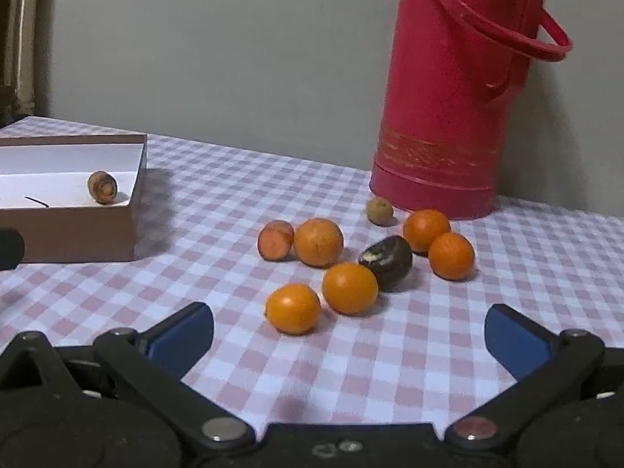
<question>Swinging the camera to the right, is the tall red thermos flask lost from view earlier or later than the middle of the current shot?
(a) earlier (b) later</question>
<answer>(b) later</answer>
<question>With image x growing to the right, if the target is the smooth orange fruit at pixel (350, 286) and the gripper is at the tall red thermos flask, is the error (target x minus gripper x) negative or positive?
(a) negative (b) positive</question>
<answer>(a) negative</answer>
<question>Would turning the camera to the right make the brown box at pixel (29, 186) drift toward the edge of the frame?
(a) yes (b) no</question>
<answer>(a) yes</answer>
